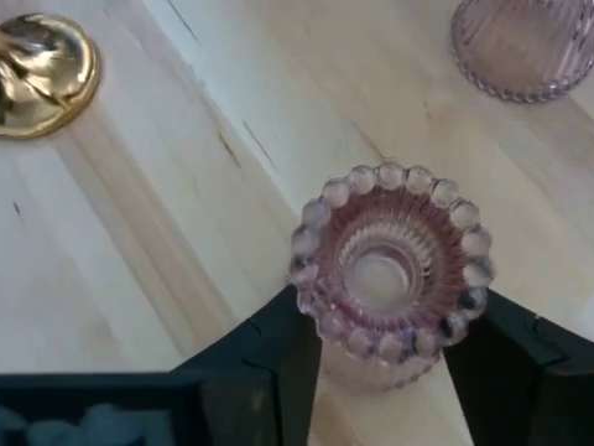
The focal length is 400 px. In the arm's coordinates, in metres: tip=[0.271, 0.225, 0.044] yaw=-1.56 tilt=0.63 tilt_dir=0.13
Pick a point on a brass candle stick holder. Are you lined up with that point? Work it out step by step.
Brass candle stick holder: at (30, 68)
Going straight down, the gripper lands at: (387, 290)
Gap right in the picture: about -0.157 m
Gap up in the picture: about 0.103 m
Picture right, in the arm's axes = (cos(yaw), sin(yaw)) = (cos(-1.56), sin(-1.56)) = (0.011, -1.000)
Picture up, in the arm's axes = (-sin(yaw), cos(yaw)) = (1.000, 0.011)
Move = gap right * picture right + gap up * picture up = -0.157 * (0.011, -1.000) + 0.103 * (1.000, 0.011) = (0.101, 0.158) m
Target = tip + move = (0.271, 0.225) + (0.101, 0.158) = (0.372, 0.383) m
Length of the move = sqrt(0.101^2 + 0.158^2) = 0.188 m
Lined up (within 0.02 m)? 0.188 >= 0.02, so no
